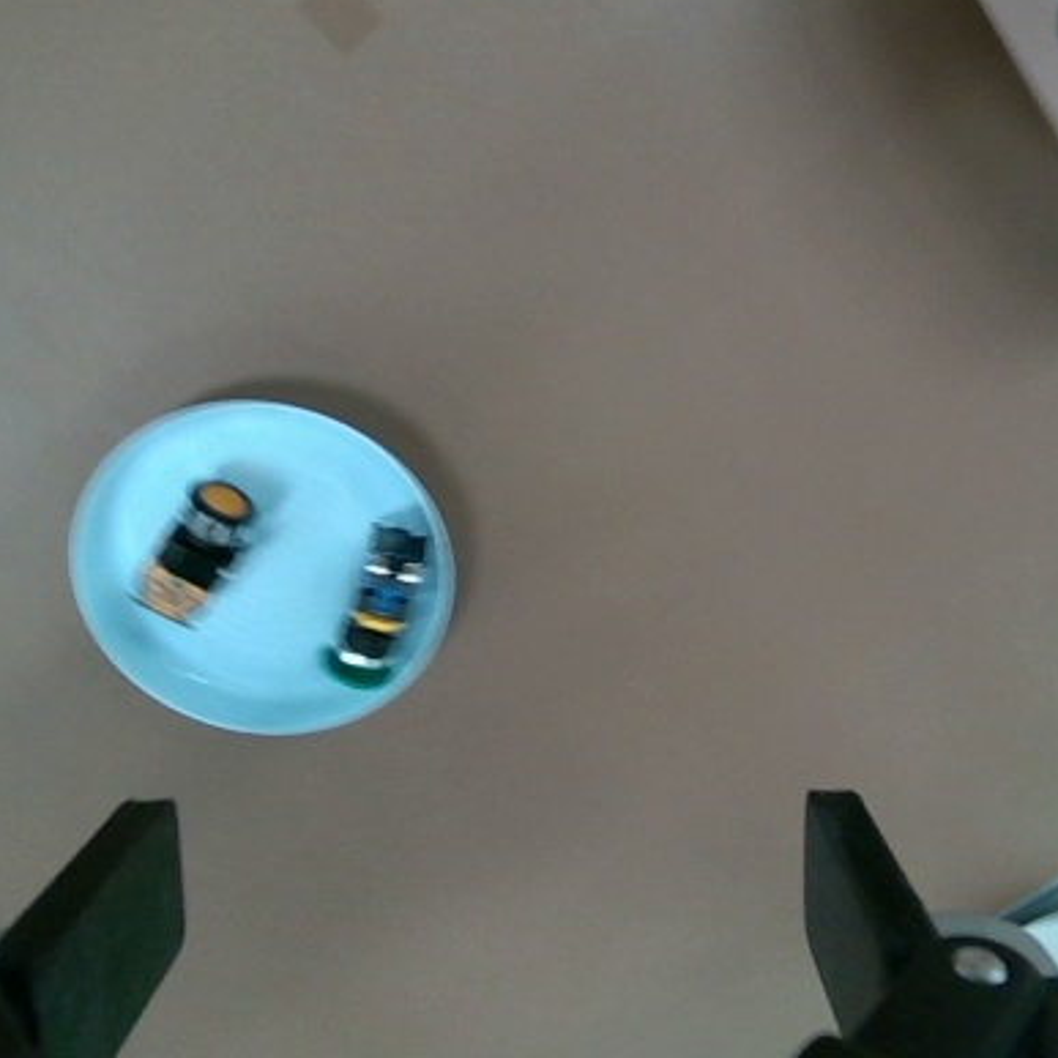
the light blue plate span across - 7.4 in
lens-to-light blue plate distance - 22.2 in
